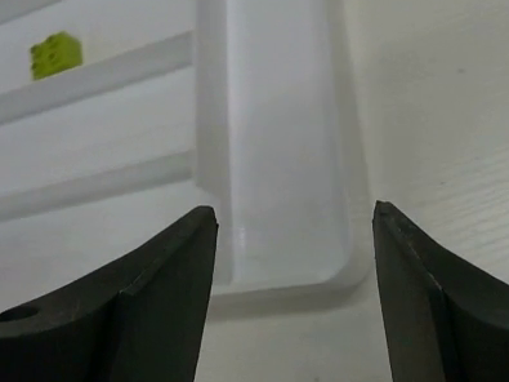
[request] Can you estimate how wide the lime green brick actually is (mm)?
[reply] 36
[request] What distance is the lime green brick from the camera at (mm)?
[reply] 369
